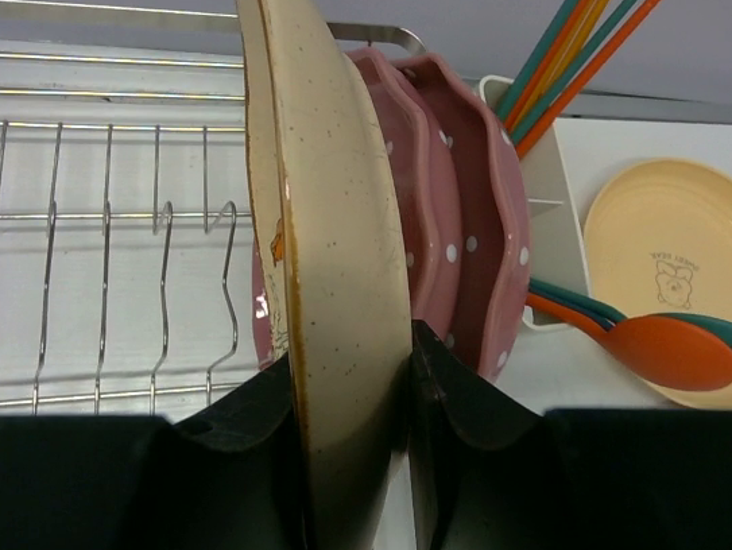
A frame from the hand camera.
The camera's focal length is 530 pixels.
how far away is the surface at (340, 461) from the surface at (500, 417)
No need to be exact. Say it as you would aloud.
Three centimetres
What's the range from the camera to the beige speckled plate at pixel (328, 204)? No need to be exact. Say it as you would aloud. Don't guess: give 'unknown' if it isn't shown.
Ten centimetres
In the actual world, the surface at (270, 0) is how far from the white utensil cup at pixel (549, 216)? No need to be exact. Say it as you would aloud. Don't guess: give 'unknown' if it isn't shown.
Twenty centimetres
